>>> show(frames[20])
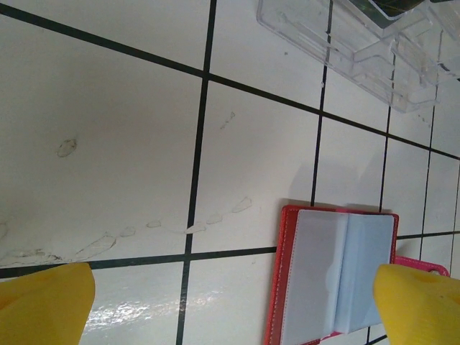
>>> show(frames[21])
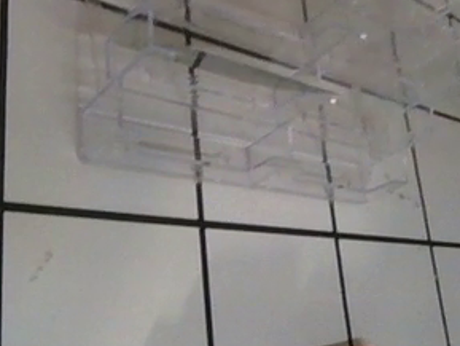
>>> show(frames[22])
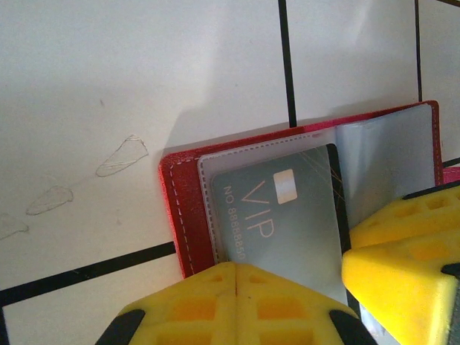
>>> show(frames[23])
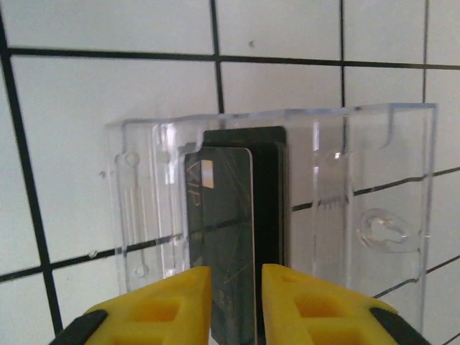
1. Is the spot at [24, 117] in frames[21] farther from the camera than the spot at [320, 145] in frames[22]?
Yes.
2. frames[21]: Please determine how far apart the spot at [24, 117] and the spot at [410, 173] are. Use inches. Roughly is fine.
Around 11in.
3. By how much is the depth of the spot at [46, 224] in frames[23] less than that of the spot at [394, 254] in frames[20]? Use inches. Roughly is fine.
5in.
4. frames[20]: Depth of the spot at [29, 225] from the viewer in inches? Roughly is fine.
Around 4in.
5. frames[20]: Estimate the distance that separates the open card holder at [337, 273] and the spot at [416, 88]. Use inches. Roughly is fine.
Around 8in.
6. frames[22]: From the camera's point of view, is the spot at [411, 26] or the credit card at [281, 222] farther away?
The spot at [411, 26].
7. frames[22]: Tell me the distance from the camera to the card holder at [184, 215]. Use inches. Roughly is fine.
Around 3in.
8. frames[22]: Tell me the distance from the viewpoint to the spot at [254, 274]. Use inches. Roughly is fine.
Around 3in.
